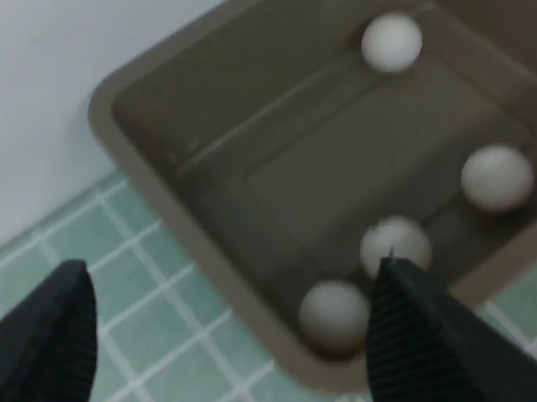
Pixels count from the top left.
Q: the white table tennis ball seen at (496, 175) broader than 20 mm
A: yep
